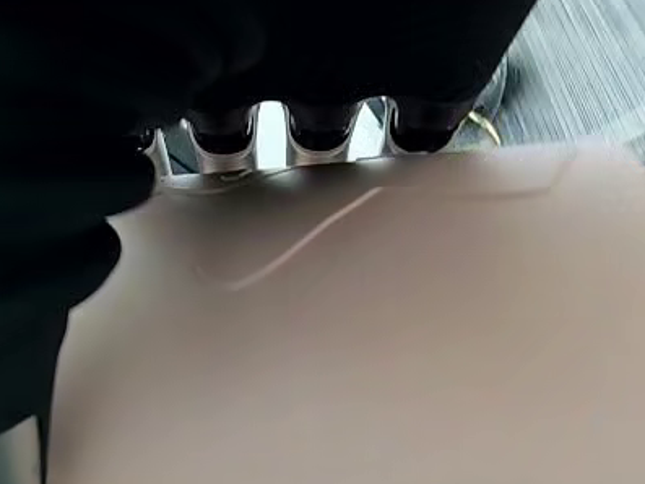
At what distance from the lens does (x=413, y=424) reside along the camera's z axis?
8.2cm

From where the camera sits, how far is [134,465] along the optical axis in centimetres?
8.4

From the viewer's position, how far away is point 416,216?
96 mm

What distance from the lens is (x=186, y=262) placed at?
9.7 cm

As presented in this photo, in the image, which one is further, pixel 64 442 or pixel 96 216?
pixel 64 442

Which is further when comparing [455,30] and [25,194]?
[455,30]

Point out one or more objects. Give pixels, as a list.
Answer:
- cup (374, 406)

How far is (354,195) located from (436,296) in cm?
2.5

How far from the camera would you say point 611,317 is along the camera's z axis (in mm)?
85

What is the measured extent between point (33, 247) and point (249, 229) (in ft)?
0.158

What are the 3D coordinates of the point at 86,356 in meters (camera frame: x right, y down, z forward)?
(-0.044, 0.021, 0.090)

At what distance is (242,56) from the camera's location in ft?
0.232

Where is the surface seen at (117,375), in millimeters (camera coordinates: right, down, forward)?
(-37, 24, 88)

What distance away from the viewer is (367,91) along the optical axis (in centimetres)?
9.0

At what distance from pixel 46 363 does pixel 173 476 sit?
33mm

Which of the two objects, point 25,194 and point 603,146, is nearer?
point 25,194

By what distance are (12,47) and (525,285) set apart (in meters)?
0.078

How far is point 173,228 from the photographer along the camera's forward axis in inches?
3.96
